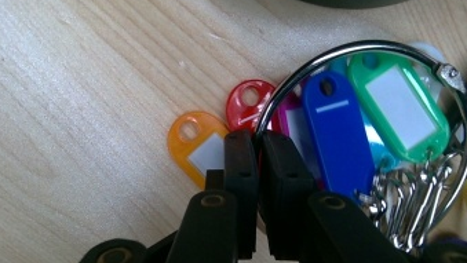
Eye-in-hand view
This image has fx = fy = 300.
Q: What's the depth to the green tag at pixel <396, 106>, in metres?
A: 0.117 metres
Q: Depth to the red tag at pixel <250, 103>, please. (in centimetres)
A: 11.1 centimetres
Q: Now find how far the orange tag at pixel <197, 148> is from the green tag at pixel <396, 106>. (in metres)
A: 0.079 metres
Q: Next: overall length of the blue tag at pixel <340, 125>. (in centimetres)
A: 4.5 centimetres
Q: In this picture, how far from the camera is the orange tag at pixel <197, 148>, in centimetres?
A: 11.1 centimetres
